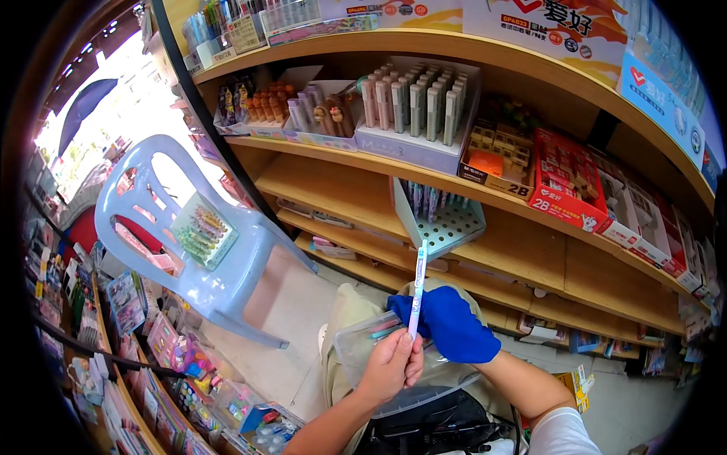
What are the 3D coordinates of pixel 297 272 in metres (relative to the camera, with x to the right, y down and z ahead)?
(-0.383, 0.211, 1.064)

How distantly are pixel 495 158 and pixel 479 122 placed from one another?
0.282 ft

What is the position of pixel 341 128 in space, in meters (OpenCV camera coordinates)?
(-0.059, -0.166, 0.360)

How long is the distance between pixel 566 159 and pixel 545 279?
0.894 ft

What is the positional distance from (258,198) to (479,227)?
2.490 feet

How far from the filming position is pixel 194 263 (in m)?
0.639

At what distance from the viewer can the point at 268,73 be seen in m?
0.438

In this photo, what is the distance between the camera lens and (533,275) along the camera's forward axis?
41.3cm

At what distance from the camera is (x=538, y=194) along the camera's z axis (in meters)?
0.252

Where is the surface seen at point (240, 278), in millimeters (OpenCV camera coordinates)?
(-384, 141, 565)

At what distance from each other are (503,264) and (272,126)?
1.842 feet

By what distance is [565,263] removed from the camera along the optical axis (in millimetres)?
422

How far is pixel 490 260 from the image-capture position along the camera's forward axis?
449mm

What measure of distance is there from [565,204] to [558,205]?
0.036ft

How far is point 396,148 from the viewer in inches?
12.66

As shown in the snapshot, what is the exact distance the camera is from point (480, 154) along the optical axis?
0.983 ft

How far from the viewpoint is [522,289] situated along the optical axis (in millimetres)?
571
